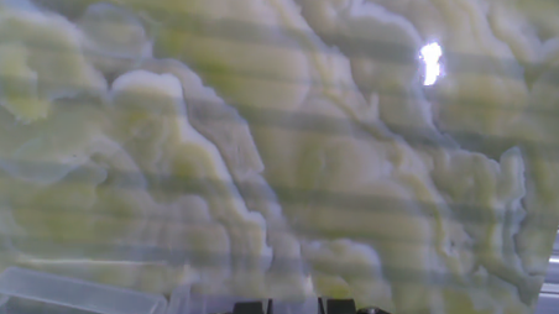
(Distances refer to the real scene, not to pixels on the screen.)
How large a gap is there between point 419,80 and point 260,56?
0.262ft

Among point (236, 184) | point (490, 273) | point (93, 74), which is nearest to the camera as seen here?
point (93, 74)

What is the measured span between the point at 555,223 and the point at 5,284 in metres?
0.293

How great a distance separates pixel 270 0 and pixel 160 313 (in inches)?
6.77

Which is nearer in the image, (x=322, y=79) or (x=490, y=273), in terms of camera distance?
(x=322, y=79)

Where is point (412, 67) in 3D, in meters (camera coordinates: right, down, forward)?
(0.065, -0.044, 0.272)

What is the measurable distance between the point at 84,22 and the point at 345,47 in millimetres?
120

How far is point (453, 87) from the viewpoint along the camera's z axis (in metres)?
0.276

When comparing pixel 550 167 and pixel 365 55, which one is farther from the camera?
pixel 550 167

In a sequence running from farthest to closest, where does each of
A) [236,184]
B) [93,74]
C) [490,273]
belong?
[490,273], [236,184], [93,74]

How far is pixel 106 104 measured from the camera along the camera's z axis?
0.881 ft

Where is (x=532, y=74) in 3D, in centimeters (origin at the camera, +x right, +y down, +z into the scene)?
(12.8, -4.1, 27.7)

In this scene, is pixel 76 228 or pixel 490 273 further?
pixel 490 273

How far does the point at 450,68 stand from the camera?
0.898 feet

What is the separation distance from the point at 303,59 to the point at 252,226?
9.0 centimetres

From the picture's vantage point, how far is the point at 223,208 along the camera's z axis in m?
0.288

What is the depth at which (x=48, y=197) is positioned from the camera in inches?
11.04

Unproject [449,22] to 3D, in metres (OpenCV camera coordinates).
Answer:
(0.082, -0.065, 0.267)

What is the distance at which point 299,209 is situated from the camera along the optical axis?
291 mm

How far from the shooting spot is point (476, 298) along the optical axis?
314 mm

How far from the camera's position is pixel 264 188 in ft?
0.938

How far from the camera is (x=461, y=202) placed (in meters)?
0.295

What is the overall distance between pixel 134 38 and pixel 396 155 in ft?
0.459
